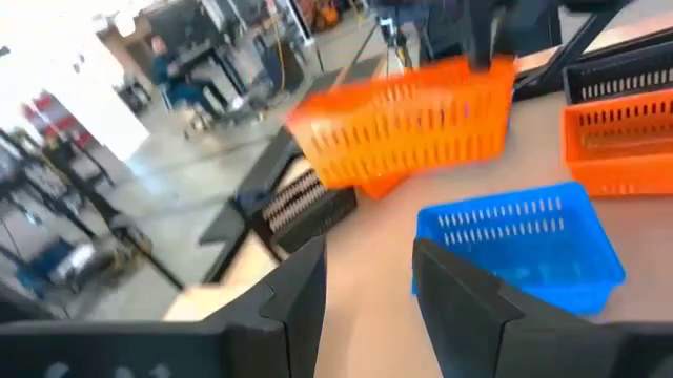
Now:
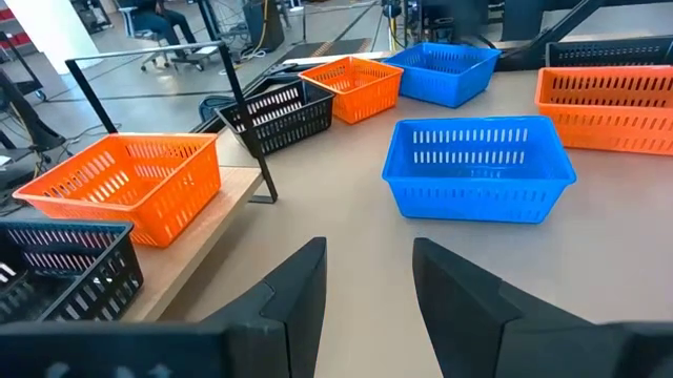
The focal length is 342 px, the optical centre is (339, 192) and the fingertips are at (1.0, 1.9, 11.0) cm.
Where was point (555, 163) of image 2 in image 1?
[599, 250]
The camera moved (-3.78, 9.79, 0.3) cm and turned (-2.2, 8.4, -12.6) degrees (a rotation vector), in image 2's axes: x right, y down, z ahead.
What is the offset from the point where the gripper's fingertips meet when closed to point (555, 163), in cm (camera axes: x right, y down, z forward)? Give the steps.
Match in image 1: (599, 250)
Lens distortion: small
Without the rotation = (599, 250) rotated by (2.2, -8.4, 12.6) degrees = (511, 277)
Shift in y = 277 - 163 = 114 px
Pixels from centre = 277 - 192 = 85 px
Depth = (focal length · move down - pixels from centre · move ahead) / shift = (342 · 9.79 - 85 · 0.3) / 114 = (3348.18 - 25.5) / 114 = 3322.68 / 114 = 29.1 cm
Right of the camera ≈ 18.6 cm
Down from the camera ≈ -2.5 cm
From the fingertips = (right, down, depth) - fingertips = (18.6, -2.5, 29.1) - (1.0, 1.9, 11.0) = (17.6, -4.4, 18.1) cm
Between the fingers? no
